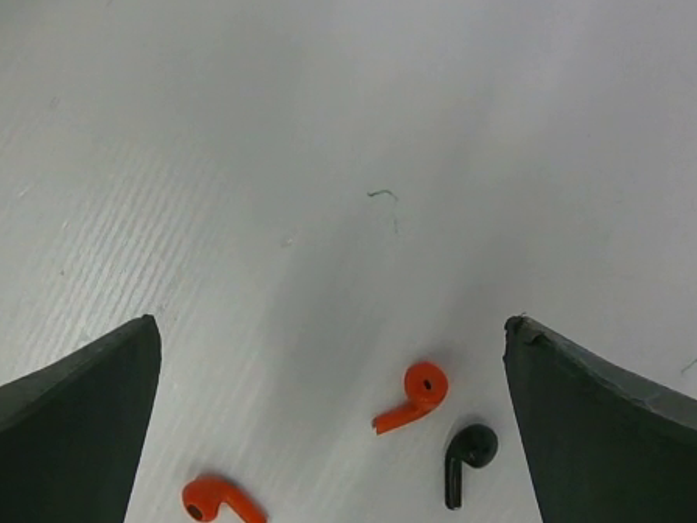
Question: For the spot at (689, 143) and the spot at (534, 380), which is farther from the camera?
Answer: spot at (689, 143)

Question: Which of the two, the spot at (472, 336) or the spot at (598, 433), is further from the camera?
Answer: spot at (472, 336)

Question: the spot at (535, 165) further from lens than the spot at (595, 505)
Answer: Yes.

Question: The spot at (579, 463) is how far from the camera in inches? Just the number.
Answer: 4.2

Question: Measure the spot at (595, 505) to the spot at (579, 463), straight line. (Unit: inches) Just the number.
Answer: 0.3

